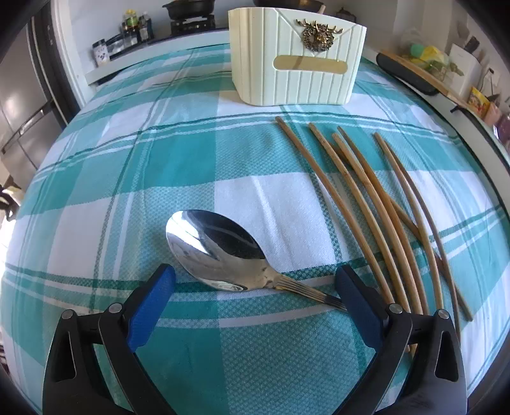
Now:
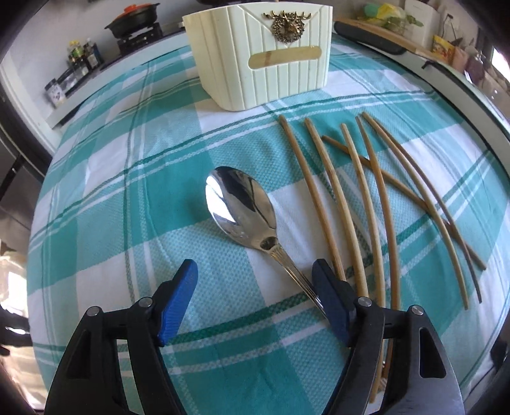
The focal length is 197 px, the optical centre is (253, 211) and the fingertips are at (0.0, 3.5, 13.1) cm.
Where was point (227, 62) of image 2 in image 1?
[254, 57]
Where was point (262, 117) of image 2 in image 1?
[275, 115]
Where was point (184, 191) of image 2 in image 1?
[181, 158]
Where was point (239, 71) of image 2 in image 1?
[264, 68]
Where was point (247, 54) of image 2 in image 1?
[274, 53]
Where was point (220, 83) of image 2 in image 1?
[245, 76]
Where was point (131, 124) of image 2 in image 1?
[159, 95]
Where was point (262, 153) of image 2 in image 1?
[263, 143]
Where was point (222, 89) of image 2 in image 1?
[245, 82]
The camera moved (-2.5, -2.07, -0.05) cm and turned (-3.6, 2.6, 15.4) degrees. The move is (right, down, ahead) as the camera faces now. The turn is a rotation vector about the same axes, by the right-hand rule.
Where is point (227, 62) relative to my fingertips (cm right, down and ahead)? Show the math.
Same point in image 1: (254, 57)
Lens distortion: too large to triangulate
Depth by eye: about 15.0 cm
Right of the camera: about -2.5 cm
Down from the camera: about -14.4 cm
From the fingertips = (right, down, depth) - fingertips = (-2.5, -14.4, 15.0) - (0.0, 3.5, 13.1) = (-2.5, -17.9, 1.9) cm
Is that point where the fingertips would close? no
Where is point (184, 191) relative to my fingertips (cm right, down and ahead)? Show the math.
Same point in image 1: (181, 158)
Lens distortion: too large to triangulate
Depth by eye: about 15.8 cm
Right of the camera: about -5.8 cm
Down from the camera: about -1.7 cm
From the fingertips = (right, down, depth) - fingertips = (-5.8, -1.7, 15.8) - (0.0, 3.5, 13.1) = (-5.8, -5.2, 2.7) cm
Is that point where the fingertips would close? no
